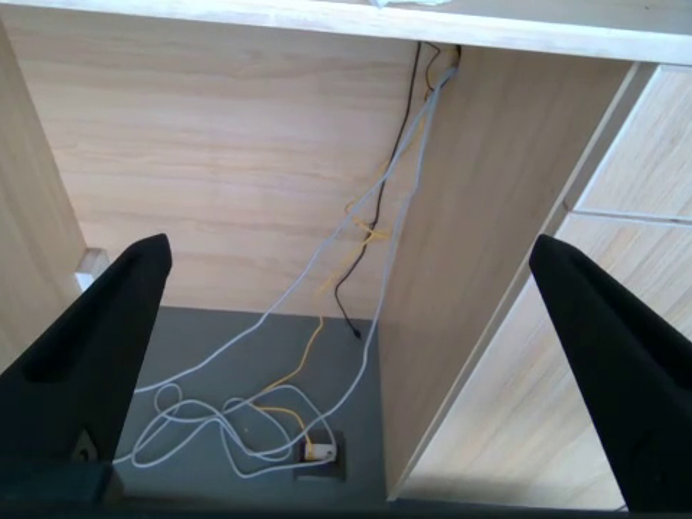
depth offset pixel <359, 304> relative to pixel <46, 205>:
32 cm
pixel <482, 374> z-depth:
60 cm
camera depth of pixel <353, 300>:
121 cm
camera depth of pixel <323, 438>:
106 cm
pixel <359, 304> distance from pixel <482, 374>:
64 cm
